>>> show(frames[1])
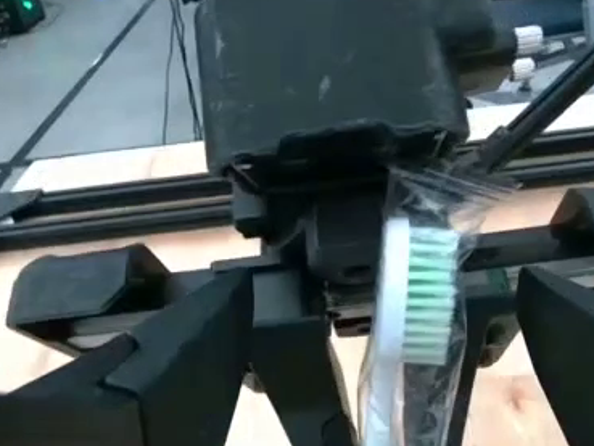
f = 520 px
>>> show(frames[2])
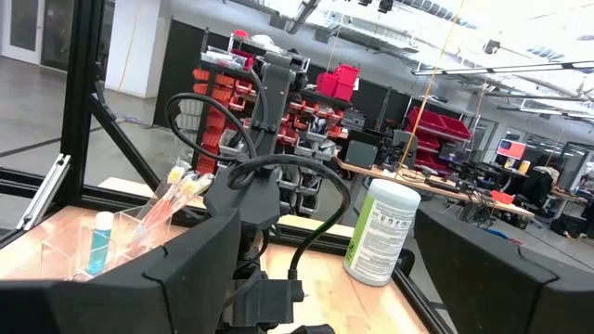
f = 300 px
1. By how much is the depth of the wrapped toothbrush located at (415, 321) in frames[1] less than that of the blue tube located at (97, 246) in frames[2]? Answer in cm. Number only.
30.9
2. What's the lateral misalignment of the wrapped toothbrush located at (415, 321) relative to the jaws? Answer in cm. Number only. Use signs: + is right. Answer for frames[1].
+0.6
